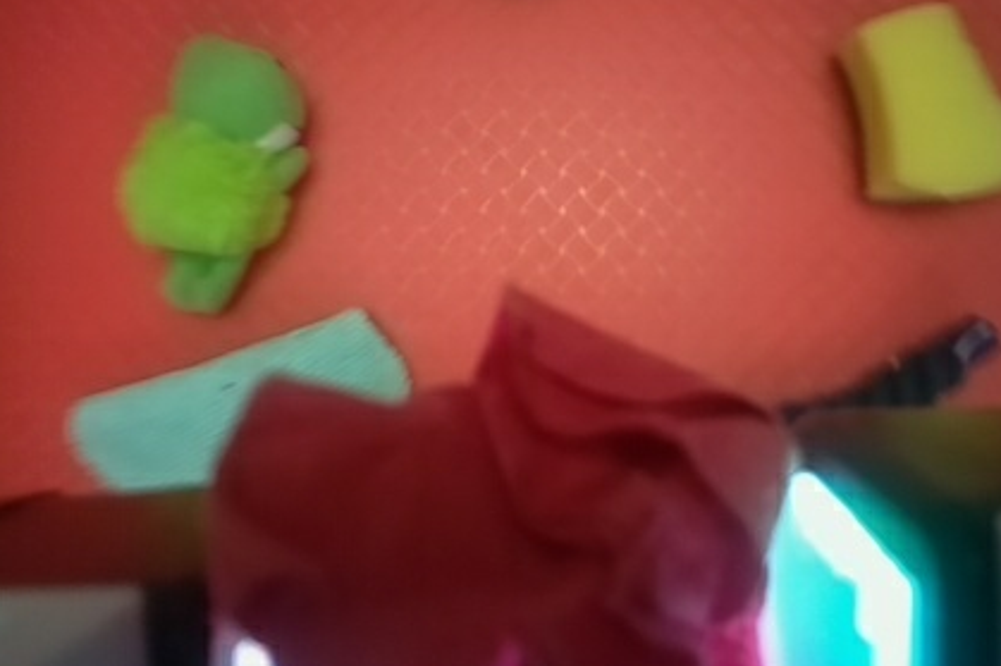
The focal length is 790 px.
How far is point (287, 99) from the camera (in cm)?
20.8
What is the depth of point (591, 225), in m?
0.231
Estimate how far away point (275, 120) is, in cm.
20.6
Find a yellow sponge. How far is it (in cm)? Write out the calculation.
Pixel: (947, 137)
Edge pixels: (924, 5), (963, 199)
Size in the image = √((963 - 924)² + (199 - 5)²) = 198 px
Actual size ≈ 5.3 cm
Distance from the camera = focal length × actual size / size in the image = 790 × 5.3 / 198 = 21.1 cm
